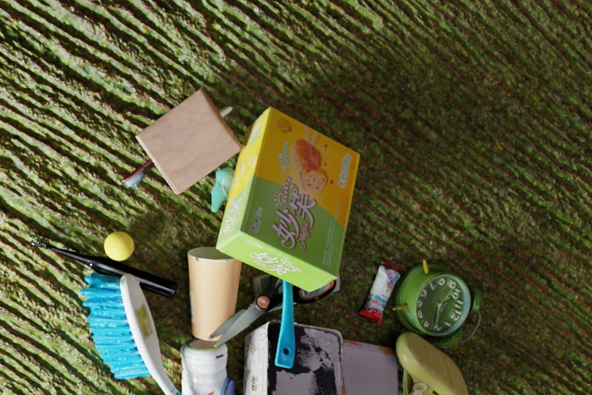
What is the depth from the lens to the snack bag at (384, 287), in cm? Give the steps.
Opposite edges: (394, 262), (368, 318)
Real size across the line of sight ≈ 9.8 cm
Size in pixels = √((394 − 368)² + (318 − 262)²) = 62 px
Focal length ≈ 780 px
Depth = focal length × real size ÷ size in pixels = 780 × 9.8 ÷ 62 = 123.3 cm
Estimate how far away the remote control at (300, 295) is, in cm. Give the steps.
Opposite edges: (252, 285), (338, 290)
Real size across the line of sight ≈ 13.0 cm
Size in pixels = √((338 − 252)² + (290 − 285)²) = 86 px
Depth = focal length × real size ÷ size in pixels = 780 × 13.0 ÷ 86 = 117.9 cm
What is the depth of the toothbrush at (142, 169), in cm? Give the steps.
Opposite edges: (123, 185), (233, 109)
Real size across the line of sight ≈ 18.6 cm
Size in pixels = √((233 − 123)² + (185 − 109)²) = 134 px
Depth = focal length × real size ÷ size in pixels = 780 × 18.6 ÷ 134 = 108.3 cm
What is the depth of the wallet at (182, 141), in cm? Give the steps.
Opposite edges: (153, 163), (222, 114)
Real size across the line of sight ≈ 11.6 cm
Size in pixels = √((222 − 153)² + (163 − 114)²) = 85 px
Depth = focal length × real size ÷ size in pixels = 780 × 11.6 ÷ 85 = 106.4 cm
